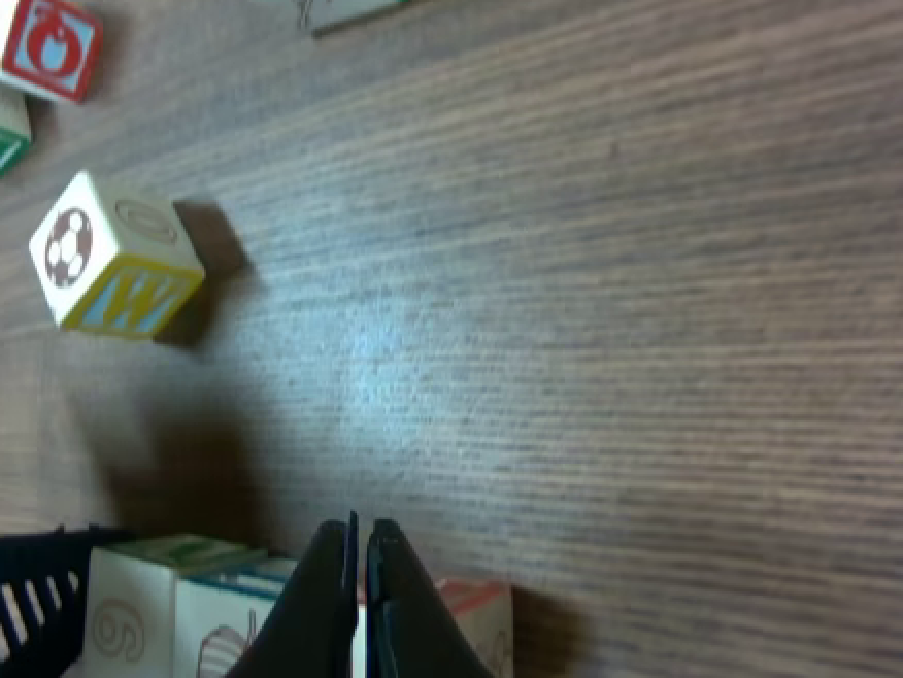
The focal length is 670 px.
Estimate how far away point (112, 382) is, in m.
0.201
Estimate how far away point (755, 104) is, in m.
0.113
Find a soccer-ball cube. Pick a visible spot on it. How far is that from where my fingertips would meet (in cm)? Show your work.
Where the fingertips would meet: at (358, 550), depth ≈ 9.5 cm
Soccer-ball cube: at (122, 275), depth ≈ 16.6 cm
Forward = object depth − fingertip depth = 16.6 − 9.5 = 7.1 cm
Right of the fingertips ≈ -5.9 cm
Down from the fingertips ≈ -4.2 cm
Straight-line distance = √(forward² + right² + down²) = √(7.1² + (-5.9)² + (-4.2)²) = 10.1 cm
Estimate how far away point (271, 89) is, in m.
0.180
